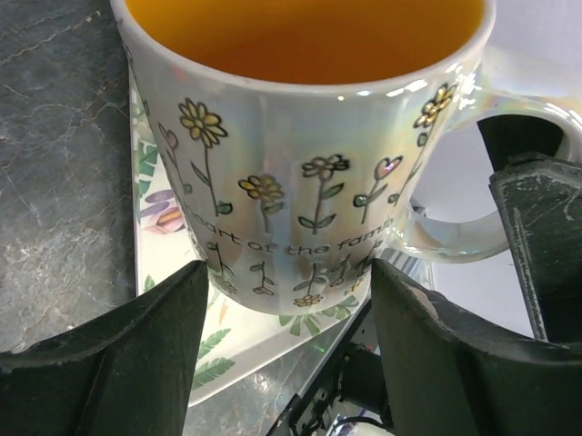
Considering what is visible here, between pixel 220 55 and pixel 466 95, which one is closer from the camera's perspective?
pixel 466 95

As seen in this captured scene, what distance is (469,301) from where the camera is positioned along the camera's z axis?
0.712 metres

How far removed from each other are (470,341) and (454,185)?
0.574 m

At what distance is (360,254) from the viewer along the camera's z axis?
11.9cm

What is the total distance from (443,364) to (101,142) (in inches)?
8.41

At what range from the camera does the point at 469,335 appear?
7.9 centimetres

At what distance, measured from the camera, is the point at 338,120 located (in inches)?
2.92

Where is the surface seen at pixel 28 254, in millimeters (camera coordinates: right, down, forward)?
(-134, 19, 200)

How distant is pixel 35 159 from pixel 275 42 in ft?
0.470

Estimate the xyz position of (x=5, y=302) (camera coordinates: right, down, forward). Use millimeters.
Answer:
(-142, 42, 194)

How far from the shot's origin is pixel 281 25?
0.427 ft

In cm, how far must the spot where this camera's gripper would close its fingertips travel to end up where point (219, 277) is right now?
2.7

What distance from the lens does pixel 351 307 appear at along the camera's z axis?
45.7 centimetres

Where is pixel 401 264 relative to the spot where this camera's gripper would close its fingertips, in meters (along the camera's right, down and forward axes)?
(0.173, 0.054, 0.461)

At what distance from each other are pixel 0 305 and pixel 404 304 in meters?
0.196

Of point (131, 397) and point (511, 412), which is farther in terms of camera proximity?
point (131, 397)

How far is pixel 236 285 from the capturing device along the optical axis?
0.431 ft

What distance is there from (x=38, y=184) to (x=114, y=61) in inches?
3.20

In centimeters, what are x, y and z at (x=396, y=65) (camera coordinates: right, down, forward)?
(3.3, -4.7, 12.1)

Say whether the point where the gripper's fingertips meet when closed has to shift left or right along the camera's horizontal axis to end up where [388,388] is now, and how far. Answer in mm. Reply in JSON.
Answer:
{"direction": "right", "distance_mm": 32}

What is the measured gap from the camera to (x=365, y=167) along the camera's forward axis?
0.086m

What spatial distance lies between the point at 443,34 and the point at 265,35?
2.26 inches

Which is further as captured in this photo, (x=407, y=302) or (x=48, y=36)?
(x=48, y=36)

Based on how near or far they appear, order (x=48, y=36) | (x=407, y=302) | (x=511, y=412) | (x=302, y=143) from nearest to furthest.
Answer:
(x=511, y=412)
(x=302, y=143)
(x=407, y=302)
(x=48, y=36)

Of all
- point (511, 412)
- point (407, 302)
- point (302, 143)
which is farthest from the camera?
point (407, 302)

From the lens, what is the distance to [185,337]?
11.8 centimetres

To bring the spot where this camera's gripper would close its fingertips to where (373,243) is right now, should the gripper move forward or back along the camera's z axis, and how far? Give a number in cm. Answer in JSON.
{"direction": "back", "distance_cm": 3.1}
